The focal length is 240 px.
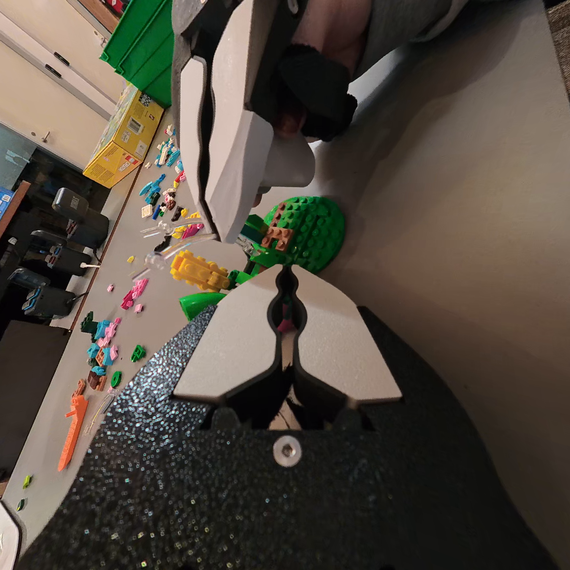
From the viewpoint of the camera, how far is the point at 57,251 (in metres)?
0.460

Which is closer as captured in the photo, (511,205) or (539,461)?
(539,461)

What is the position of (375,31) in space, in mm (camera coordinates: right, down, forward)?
(50, -140, 132)

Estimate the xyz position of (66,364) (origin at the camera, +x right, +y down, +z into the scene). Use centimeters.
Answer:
(-33.6, 12.2, 36.8)

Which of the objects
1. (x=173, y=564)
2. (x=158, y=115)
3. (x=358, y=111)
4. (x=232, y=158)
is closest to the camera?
(x=173, y=564)

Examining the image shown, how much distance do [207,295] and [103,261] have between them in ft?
1.419

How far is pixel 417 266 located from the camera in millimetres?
120

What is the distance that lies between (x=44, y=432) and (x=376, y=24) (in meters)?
0.547

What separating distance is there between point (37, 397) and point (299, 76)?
2.109ft

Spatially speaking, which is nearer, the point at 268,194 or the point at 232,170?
the point at 232,170

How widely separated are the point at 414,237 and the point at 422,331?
0.050 m

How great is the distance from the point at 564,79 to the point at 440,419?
0.542 ft

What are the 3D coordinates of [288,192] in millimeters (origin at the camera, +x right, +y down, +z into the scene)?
(3, -77, 199)

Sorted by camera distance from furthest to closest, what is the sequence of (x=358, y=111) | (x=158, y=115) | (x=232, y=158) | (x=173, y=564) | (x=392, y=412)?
(x=158, y=115) > (x=358, y=111) > (x=232, y=158) > (x=392, y=412) > (x=173, y=564)

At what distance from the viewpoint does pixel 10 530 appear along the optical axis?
276 millimetres

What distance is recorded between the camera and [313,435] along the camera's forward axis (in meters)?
0.052

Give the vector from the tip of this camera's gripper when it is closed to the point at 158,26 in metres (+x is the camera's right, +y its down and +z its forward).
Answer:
(-0.194, -0.389, 0.224)

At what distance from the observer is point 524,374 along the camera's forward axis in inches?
3.39

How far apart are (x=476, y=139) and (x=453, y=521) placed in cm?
15.9

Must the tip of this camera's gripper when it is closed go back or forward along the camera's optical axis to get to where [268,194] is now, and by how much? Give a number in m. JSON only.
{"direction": "forward", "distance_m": 0.071}

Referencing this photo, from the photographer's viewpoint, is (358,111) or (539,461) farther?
(358,111)

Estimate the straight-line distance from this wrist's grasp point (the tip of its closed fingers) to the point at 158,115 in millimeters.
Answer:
632

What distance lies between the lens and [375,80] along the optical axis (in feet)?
0.597

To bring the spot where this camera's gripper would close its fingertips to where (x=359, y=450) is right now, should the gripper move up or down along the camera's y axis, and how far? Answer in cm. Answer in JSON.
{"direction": "down", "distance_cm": 4.4}

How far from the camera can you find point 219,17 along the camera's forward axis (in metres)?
0.109

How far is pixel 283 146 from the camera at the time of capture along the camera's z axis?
0.120 meters

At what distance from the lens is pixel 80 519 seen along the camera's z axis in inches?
1.70
